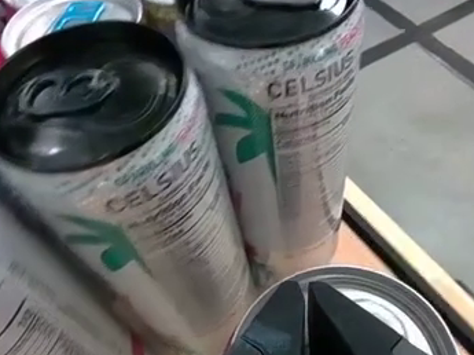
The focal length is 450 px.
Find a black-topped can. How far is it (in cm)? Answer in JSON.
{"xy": [95, 123], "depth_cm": 10.8}
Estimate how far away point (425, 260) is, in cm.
28.9
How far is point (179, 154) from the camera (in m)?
0.11
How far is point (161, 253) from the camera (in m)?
0.14
